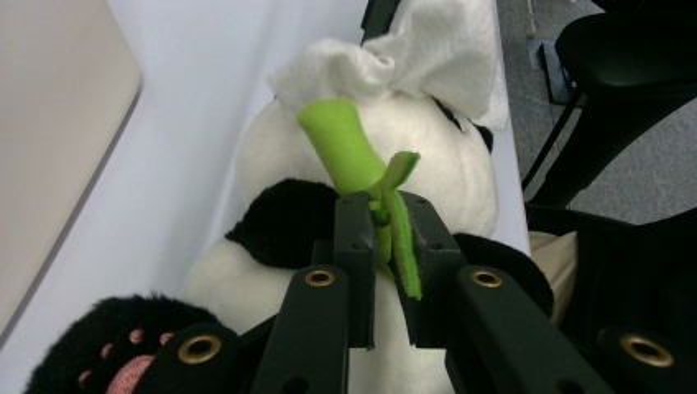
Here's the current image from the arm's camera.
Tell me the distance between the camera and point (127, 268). 22.0 cm.
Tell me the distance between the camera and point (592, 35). 32.2 cm.
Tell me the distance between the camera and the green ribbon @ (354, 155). 10.9 cm.
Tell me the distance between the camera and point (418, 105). 14.5 cm.
